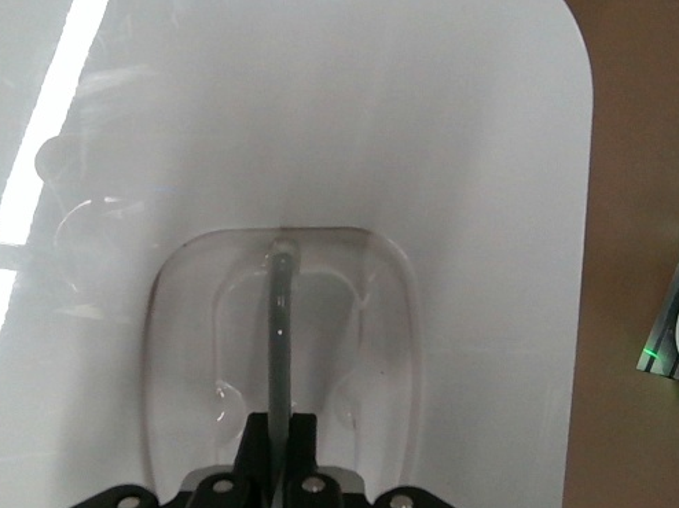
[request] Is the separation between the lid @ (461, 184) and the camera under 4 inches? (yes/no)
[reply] No.
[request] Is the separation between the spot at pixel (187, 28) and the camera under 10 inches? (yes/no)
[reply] Yes.
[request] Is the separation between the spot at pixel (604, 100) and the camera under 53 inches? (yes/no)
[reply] Yes.
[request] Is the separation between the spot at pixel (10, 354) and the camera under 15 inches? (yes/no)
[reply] Yes.
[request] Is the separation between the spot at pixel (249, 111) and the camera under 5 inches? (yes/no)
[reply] No.
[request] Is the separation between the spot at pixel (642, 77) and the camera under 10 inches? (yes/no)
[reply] No.
